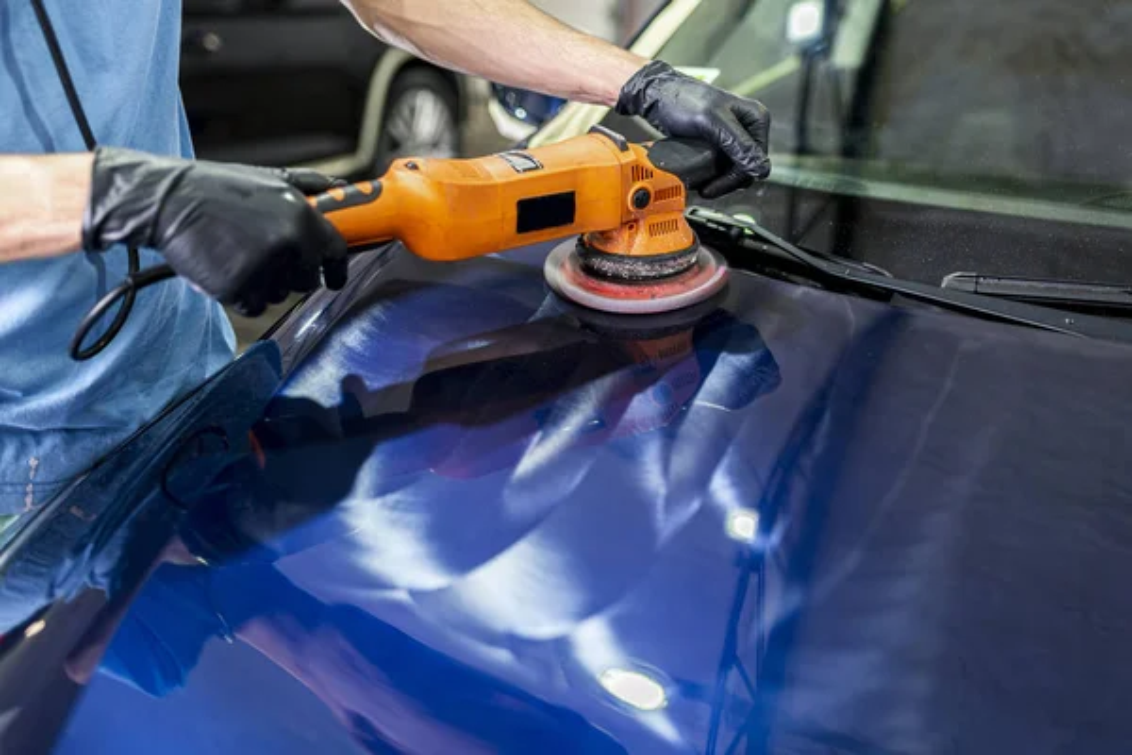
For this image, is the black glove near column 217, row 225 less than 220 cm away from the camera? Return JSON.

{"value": true}

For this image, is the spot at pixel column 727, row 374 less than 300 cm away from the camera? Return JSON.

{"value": true}

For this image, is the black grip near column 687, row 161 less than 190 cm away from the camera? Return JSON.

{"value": true}

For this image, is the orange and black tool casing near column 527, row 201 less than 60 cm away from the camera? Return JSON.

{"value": false}

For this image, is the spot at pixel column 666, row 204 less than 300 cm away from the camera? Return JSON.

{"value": true}

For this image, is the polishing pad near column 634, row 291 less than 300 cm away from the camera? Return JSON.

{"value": true}

